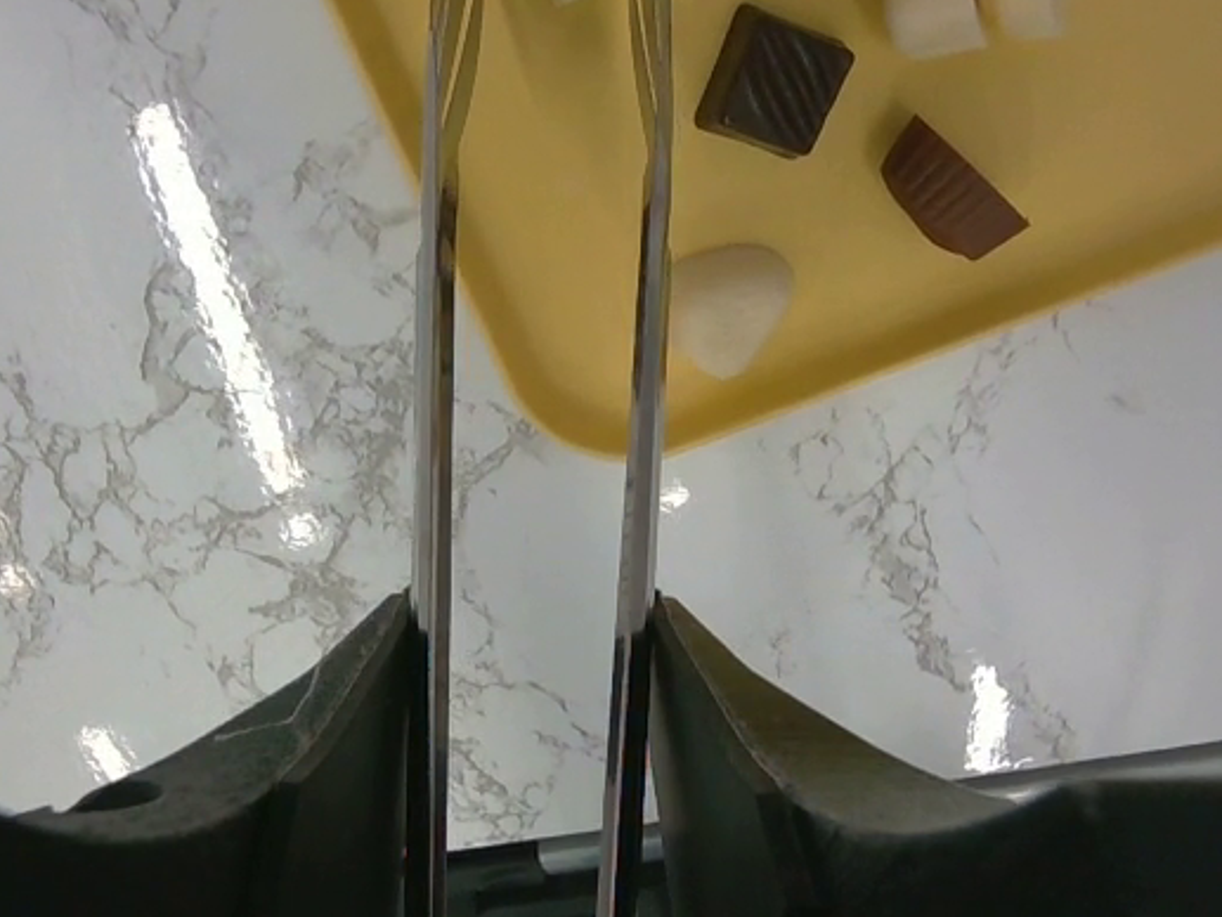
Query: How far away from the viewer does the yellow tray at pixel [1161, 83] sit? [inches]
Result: 8.3 in
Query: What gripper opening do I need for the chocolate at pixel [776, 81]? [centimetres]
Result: 2.7 cm
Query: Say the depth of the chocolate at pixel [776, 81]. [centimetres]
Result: 19.7 cm
